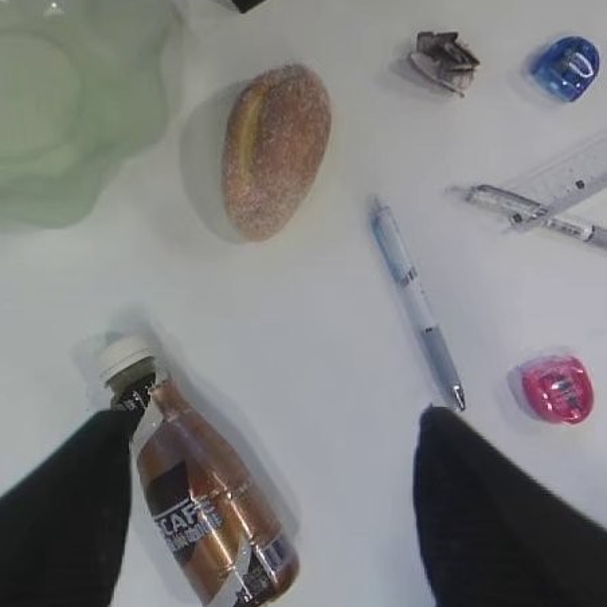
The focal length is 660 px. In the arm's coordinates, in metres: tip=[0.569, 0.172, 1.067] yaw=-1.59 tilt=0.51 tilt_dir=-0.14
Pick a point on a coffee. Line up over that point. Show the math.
Coffee: at (208, 512)
Going straight down, the gripper lands at: (232, 397)
Error right in the picture ≈ -0.013 m
Error up in the picture ≈ -0.057 m
Picture right, in the arm's axes = (cos(yaw), sin(yaw)) = (cos(-1.59), sin(-1.59)) = (-0.019, -1.000)
Picture up, in the arm's axes = (-sin(yaw), cos(yaw)) = (1.000, -0.019)
Move = error right × picture right + error up × picture up = -0.013 × (-0.019, -1.000) + (-0.057) × (1.000, -0.019) = (-0.057, 0.014) m
New position = tip + move = (0.569, 0.172) + (-0.057, 0.014) = (0.512, 0.186) m
Distance to move = √((-0.057)² + 0.014²) = 0.059 m
Lined up already (within 0.02 m)? 0.059 ≥ 0.02, so no
